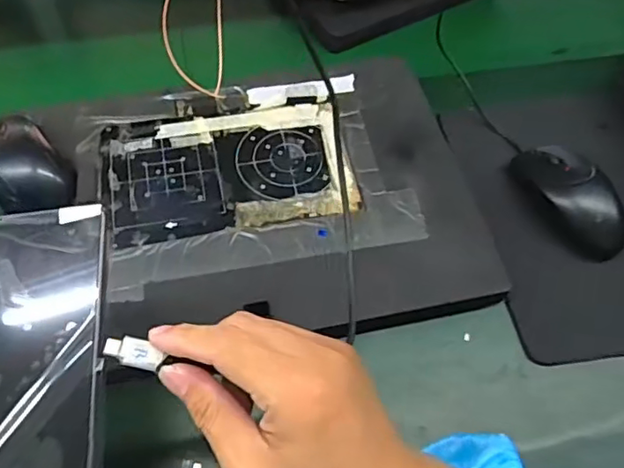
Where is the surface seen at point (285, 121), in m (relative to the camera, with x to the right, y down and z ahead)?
(-0.025, -0.103, 0.514)

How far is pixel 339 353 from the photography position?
0.912 ft

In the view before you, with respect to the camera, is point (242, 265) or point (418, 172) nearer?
point (242, 265)

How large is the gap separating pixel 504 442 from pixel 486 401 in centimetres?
12.4

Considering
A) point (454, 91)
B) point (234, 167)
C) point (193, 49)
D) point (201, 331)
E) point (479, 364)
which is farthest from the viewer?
point (193, 49)

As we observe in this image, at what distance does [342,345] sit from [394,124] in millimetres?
276

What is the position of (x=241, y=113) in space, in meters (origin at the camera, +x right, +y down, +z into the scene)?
(-0.066, -0.111, 0.519)

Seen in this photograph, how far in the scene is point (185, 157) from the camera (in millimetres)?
493

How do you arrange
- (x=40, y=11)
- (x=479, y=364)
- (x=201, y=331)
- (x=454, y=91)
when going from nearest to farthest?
(x=201, y=331) < (x=479, y=364) < (x=454, y=91) < (x=40, y=11)

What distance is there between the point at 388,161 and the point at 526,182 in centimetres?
12.4

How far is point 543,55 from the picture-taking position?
625 mm

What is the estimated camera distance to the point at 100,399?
27.8 centimetres

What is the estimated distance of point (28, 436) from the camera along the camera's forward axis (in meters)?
0.272

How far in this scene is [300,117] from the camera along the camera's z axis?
516 millimetres

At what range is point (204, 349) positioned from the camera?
0.265 m

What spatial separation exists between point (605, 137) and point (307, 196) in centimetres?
30.1

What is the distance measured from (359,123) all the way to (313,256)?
0.457ft

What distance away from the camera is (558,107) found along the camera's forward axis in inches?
22.95

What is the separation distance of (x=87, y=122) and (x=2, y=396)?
293 mm

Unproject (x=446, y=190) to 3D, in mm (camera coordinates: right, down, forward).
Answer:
(112, -37, 487)

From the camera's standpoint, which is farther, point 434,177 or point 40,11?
point 40,11

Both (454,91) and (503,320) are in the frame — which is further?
(454,91)

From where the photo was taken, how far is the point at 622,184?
0.536 meters
